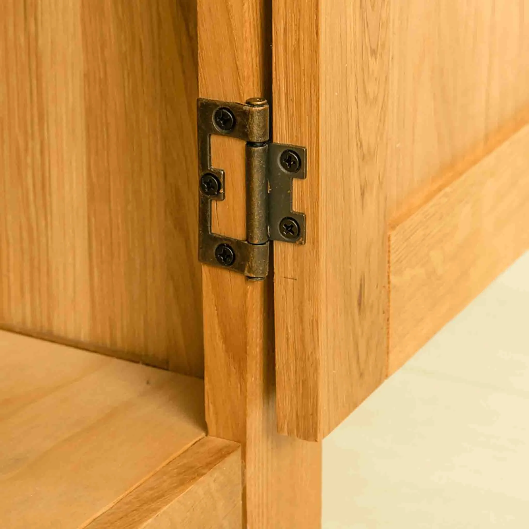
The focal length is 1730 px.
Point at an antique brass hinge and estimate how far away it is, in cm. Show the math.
Pixel: (259, 187)
Edge pixels: (242, 104), (256, 279)
Apparent size = √((256 − 242)² + (279 − 104)²) = 176 px
Actual size ≈ 6.3 cm
Depth = focal length × actual size / apparent size = 1730 × 6.3 / 176 = 61.9 cm
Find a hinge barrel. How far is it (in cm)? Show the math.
Pixel: (256, 193)
Edge pixels: (252, 144), (256, 243)
Apparent size = √((256 − 252)² + (243 − 144)²) = 99 px
Actual size ≈ 3.6 cm
Depth = focal length × actual size / apparent size = 1730 × 3.6 / 99 = 62.9 cm
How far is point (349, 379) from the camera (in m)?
0.65
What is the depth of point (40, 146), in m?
0.72
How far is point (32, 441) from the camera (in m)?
0.67
